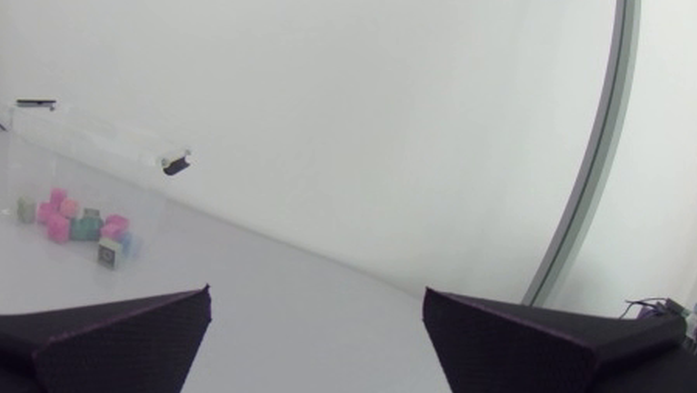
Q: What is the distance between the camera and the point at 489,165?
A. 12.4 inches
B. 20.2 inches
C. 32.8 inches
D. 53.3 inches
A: C. 32.8 inches
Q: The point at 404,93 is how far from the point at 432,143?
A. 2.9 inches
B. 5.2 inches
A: B. 5.2 inches
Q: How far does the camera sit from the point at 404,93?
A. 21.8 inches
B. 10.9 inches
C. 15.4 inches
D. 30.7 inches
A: D. 30.7 inches
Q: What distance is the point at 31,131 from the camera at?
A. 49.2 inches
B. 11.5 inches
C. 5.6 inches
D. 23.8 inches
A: B. 11.5 inches
